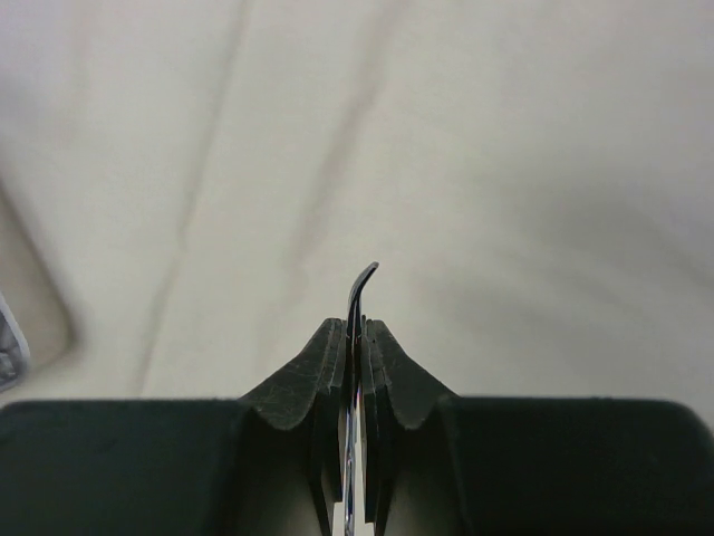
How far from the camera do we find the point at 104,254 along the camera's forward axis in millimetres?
320

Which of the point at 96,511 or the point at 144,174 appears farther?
the point at 144,174

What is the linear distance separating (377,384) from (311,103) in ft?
0.670

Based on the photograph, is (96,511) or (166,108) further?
(166,108)

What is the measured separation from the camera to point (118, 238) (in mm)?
313

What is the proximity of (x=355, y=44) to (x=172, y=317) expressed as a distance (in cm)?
21.9

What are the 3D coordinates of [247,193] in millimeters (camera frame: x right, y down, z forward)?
(-67, -46, 275)

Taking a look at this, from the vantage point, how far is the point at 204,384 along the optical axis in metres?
0.318

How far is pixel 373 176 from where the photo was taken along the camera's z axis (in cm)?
25.0

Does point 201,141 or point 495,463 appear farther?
point 201,141

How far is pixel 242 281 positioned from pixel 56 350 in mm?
172

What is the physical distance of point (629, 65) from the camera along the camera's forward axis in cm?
20.4

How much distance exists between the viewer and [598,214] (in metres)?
0.220

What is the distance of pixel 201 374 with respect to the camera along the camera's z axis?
0.317m

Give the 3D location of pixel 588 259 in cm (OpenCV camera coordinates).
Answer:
(12.1, -0.4, 22.6)

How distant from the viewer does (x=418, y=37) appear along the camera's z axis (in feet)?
0.747

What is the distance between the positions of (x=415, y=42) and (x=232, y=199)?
14.2 cm
